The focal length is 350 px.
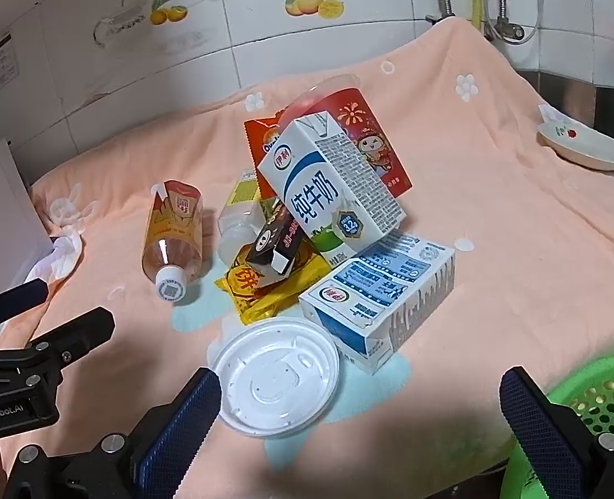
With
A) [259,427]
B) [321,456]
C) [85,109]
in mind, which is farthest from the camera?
[85,109]

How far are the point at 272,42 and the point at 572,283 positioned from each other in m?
0.546

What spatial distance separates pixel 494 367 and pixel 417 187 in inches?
10.54

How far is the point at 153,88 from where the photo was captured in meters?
0.503

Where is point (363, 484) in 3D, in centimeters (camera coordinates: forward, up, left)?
(17.5, -14.4, -3.1)

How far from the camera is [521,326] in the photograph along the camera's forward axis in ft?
0.700

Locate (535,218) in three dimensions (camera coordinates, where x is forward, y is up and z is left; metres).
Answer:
(0.309, 0.037, -0.241)

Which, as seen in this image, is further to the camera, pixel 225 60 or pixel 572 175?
pixel 225 60

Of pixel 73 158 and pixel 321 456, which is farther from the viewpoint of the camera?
pixel 73 158

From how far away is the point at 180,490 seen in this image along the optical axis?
171mm

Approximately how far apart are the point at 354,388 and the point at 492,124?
18.41 inches

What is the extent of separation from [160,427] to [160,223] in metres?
0.291

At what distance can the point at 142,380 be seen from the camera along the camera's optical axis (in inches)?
9.93

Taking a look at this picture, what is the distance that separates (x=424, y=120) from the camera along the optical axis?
20.42 inches

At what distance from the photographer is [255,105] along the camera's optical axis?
529 millimetres

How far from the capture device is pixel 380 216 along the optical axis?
9.28 inches

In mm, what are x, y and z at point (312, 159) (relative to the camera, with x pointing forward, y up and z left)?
(239, 64, -3)

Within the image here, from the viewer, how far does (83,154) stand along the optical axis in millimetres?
508

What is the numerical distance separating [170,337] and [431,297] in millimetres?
225

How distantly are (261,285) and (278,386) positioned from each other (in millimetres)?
85

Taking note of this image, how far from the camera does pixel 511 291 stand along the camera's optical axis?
0.242 metres

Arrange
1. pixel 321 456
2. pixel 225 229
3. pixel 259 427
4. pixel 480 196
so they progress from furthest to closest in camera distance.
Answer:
pixel 480 196
pixel 225 229
pixel 259 427
pixel 321 456
